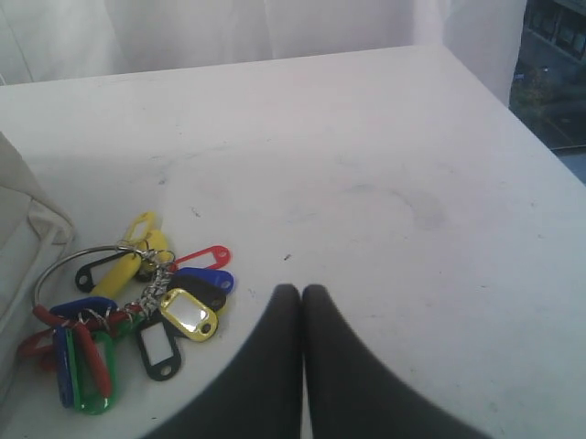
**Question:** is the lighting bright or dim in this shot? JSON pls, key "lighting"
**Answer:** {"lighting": "dim"}

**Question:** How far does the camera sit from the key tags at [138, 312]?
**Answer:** 305 mm, roughly.

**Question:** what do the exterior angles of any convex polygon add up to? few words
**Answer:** 360 degrees

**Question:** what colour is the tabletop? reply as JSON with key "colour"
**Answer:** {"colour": "white"}

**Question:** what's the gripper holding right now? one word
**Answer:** nothing

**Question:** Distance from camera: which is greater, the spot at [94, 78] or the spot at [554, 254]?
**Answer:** The spot at [94, 78], by depth.

